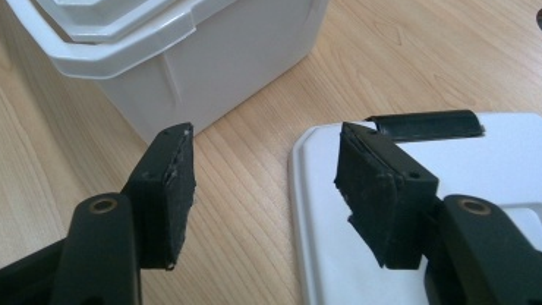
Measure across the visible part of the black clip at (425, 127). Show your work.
True span: about 1.9 cm
Endpoints: (424, 113), (426, 140)
Span in pixels = sqrt((426 - 424)^2 + (140 - 113)^2) = 27 px
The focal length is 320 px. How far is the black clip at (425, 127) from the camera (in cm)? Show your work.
Distance = focal length * true span / span in pixels = 320 * 1.9 / 27 = 22.5 cm
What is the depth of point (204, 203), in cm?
22.0
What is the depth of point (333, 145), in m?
0.205
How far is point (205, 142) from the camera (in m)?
0.239
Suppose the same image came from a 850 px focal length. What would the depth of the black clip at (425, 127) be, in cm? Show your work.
Distance = focal length * true span / span in pixels = 850 * 1.9 / 27 = 59.8 cm
